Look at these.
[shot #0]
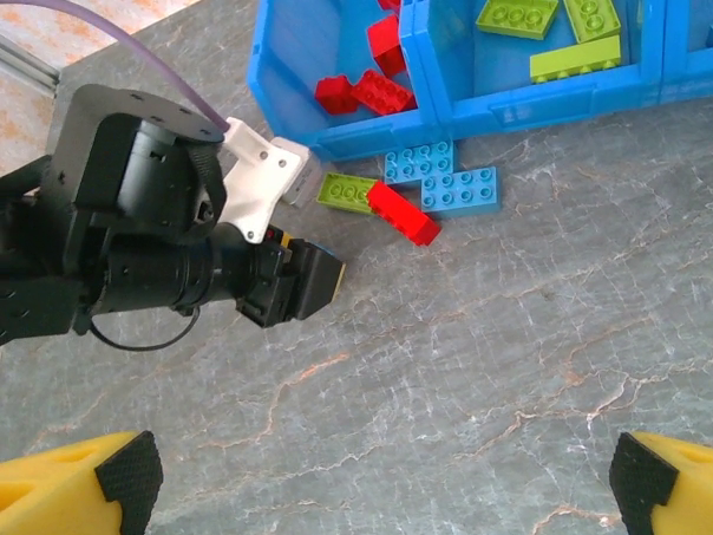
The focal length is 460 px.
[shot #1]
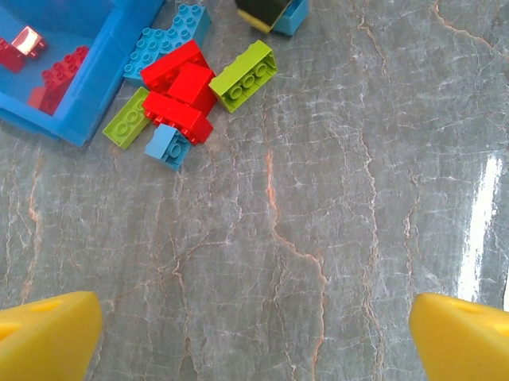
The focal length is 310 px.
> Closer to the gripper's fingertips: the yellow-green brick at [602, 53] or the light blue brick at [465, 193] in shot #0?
The light blue brick.
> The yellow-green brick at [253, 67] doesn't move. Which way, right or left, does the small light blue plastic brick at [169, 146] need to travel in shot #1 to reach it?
Right.
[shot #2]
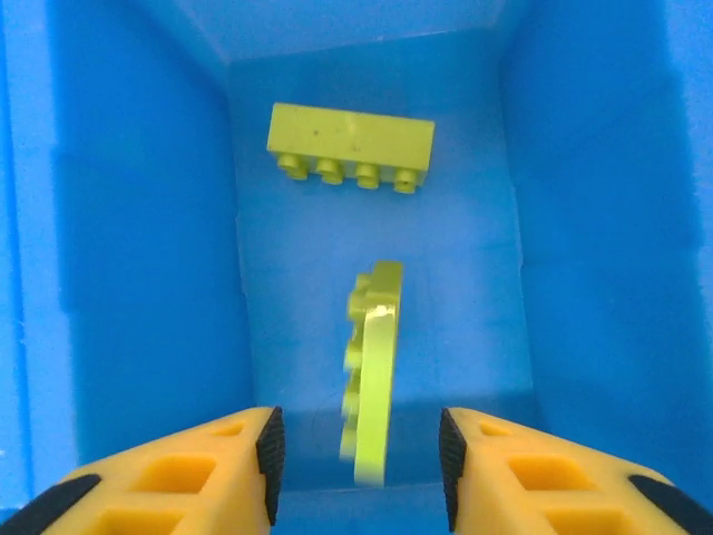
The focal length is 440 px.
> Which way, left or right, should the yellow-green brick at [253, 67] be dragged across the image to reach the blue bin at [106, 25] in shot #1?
Left.
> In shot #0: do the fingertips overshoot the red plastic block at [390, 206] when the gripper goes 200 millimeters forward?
No.
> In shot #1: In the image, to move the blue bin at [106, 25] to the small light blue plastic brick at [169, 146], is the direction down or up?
Down.
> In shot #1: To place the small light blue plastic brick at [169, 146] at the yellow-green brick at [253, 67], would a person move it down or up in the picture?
Up.
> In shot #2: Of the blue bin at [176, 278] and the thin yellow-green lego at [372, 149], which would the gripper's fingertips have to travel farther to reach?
The thin yellow-green lego.
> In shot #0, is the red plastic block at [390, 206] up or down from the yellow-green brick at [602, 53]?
Down.
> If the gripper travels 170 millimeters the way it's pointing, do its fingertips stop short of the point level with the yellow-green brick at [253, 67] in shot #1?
Yes.
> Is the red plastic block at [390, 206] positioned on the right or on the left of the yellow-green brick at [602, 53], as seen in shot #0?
Left.
